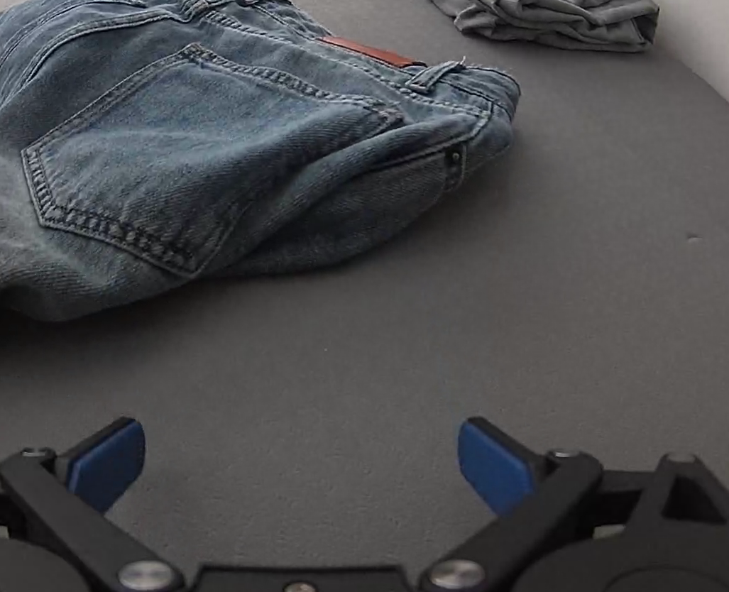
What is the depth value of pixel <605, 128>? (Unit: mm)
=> 332 mm
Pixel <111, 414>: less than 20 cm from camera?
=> yes
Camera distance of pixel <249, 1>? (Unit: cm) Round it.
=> 31 cm
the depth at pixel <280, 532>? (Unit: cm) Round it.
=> 16 cm
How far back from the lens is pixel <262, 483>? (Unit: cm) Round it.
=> 16 cm
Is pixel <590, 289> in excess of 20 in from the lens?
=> no
